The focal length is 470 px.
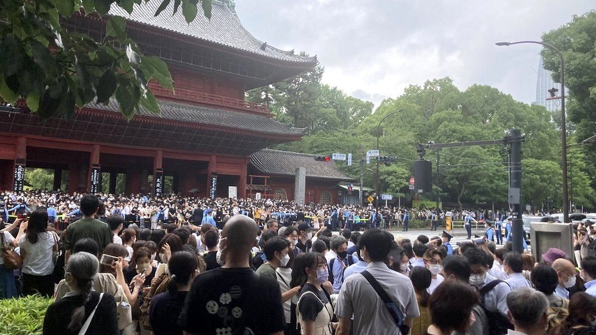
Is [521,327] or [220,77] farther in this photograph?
[220,77]

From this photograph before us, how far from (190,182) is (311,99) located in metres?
26.3

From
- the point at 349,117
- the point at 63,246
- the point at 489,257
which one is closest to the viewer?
the point at 489,257

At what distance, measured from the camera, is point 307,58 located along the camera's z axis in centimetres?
3341

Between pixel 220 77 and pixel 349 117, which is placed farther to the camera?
pixel 349 117

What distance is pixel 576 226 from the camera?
1797cm

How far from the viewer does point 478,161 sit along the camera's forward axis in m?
44.9

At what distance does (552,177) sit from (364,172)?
2046 cm

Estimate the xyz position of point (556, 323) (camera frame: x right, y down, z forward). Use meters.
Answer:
(1.94, 1.17, 3.52)

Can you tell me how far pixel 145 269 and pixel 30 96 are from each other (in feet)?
8.71

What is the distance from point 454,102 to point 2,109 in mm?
47977

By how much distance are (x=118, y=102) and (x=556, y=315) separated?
3552mm

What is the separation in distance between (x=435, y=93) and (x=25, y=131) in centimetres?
4544

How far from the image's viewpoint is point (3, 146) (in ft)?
78.1

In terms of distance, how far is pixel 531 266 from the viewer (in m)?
6.29

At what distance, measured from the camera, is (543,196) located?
5091 cm

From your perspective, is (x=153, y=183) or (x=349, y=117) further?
(x=349, y=117)

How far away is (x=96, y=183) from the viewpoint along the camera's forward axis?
26062 millimetres

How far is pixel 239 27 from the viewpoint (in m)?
36.2

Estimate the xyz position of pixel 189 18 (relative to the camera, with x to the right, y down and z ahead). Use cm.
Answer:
(-72, -99, 312)

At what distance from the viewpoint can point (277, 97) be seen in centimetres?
5672

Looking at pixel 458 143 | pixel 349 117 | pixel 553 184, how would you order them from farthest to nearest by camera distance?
pixel 349 117 > pixel 553 184 > pixel 458 143

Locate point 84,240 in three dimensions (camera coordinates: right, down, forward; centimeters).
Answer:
(-209, 72, 459)
